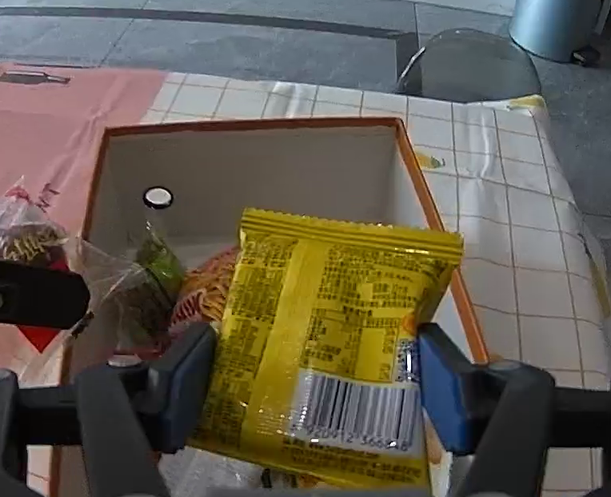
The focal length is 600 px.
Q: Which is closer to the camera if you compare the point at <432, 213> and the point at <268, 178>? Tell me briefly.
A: The point at <432, 213>, it seems.
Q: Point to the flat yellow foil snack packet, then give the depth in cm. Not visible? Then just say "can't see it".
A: <333, 336>, 14 cm
